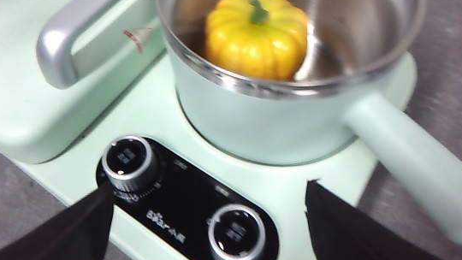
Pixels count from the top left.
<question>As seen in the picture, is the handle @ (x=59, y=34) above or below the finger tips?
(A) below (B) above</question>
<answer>B</answer>
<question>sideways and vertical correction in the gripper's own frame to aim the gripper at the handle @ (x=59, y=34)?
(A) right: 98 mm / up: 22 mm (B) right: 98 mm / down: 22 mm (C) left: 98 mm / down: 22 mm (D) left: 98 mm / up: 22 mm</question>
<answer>D</answer>
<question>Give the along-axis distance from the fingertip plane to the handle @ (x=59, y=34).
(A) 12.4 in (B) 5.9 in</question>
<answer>B</answer>
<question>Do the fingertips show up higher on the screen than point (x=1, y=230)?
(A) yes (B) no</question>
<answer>A</answer>
